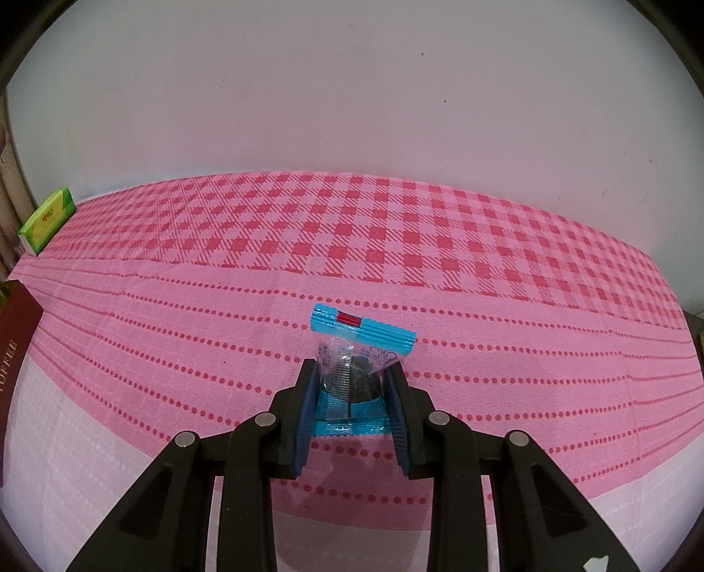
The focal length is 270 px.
Along the viewing direction, how far away is point <334, 152>?
A. 14 centimetres
B. 24 centimetres
-> B
Along the viewing direction, how far away is point <335, 80>?
A. 5 centimetres
B. 2 centimetres
C. 19 centimetres
D. 9 centimetres
-> C
Along the viewing direction, how far away is point <183, 282>?
A. 17 centimetres
B. 10 centimetres
-> A
Along the viewing direction, how far away is point <283, 435>?
A. 3 centimetres
B. 7 centimetres
C. 1 centimetre
-> B
Along the viewing direction, how far away is point <238, 145>?
A. 6 centimetres
B. 25 centimetres
C. 13 centimetres
-> B
Along the viewing direction, how far away is point <292, 175>?
A. 14 centimetres
B. 26 centimetres
-> B
Compute the depth of point <306, 416> in camera coordinates.
A. 8 centimetres
B. 12 centimetres
C. 19 centimetres
D. 28 centimetres
-> A
